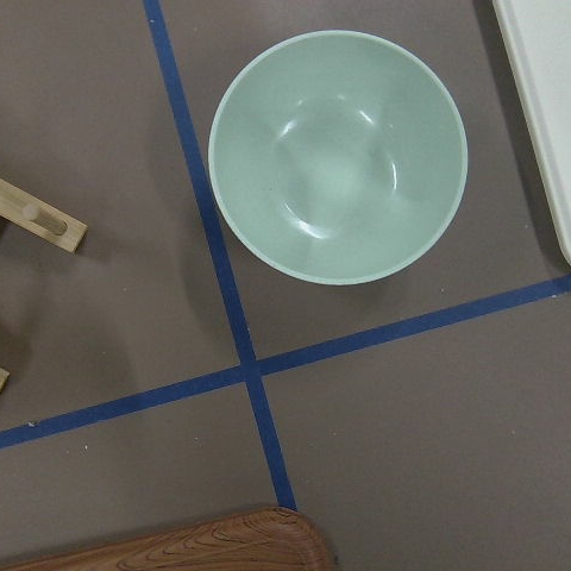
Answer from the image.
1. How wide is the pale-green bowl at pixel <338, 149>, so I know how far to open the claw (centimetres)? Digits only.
13.3
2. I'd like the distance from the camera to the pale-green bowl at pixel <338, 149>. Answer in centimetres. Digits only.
33.0
